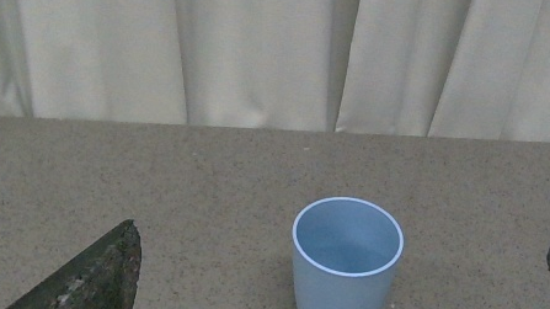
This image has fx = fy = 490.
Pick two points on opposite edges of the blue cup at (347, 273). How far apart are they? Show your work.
True size: about 7.0 cm
Edges: (293, 273), (394, 273)
Apparent size = 394 - 293 = 101 px
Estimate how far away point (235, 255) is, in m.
0.467
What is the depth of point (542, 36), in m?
0.604
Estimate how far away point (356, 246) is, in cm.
40.0
